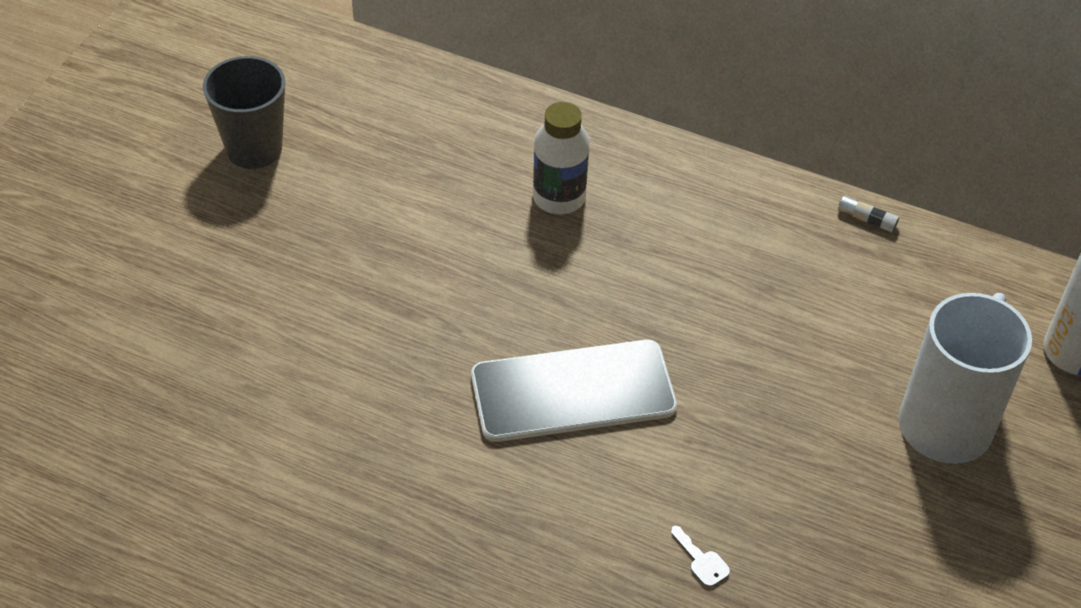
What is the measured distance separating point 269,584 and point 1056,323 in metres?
0.631

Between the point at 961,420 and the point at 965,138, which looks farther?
the point at 965,138

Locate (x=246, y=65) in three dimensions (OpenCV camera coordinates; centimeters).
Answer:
(-25.1, -20.3, 137.7)

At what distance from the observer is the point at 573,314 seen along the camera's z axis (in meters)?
1.302

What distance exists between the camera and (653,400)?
1.239 meters

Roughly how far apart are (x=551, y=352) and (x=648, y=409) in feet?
0.301

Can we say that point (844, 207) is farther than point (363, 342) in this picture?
Yes

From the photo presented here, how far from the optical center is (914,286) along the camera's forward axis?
1330 mm

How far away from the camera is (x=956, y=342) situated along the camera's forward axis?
3.993 ft

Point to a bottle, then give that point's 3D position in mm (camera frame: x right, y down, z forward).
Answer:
[561, 160], at (17, -117, 1322)

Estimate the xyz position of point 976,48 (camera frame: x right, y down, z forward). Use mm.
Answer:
(454, -266, 1683)

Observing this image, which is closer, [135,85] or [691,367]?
[691,367]

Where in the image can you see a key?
[703,561]

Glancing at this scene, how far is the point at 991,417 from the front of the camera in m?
1.180

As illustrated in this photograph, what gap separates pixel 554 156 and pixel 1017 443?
0.428 meters

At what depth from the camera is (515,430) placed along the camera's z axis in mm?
1219

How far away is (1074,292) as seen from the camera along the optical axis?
1.221m

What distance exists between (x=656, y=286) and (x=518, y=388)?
0.521ft

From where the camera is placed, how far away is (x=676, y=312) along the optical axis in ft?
4.284
